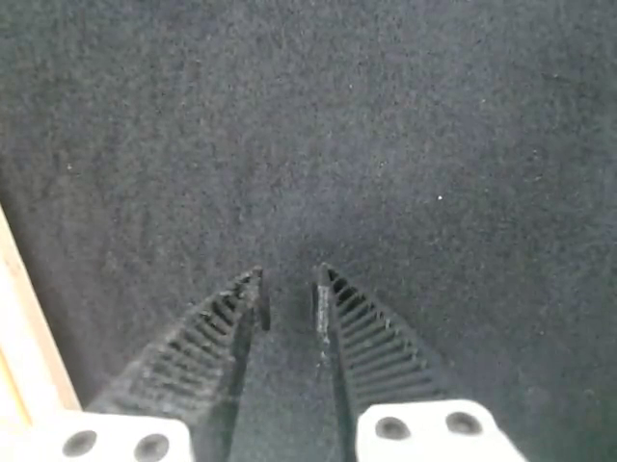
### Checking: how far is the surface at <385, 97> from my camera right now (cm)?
About 14.1 cm

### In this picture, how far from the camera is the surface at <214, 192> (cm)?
About 14.0 cm

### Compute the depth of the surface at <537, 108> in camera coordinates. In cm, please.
About 14.2 cm

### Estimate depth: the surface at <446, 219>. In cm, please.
About 14.2 cm

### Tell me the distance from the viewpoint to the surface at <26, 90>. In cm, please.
About 13.8 cm

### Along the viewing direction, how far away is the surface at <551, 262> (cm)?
About 14.3 cm

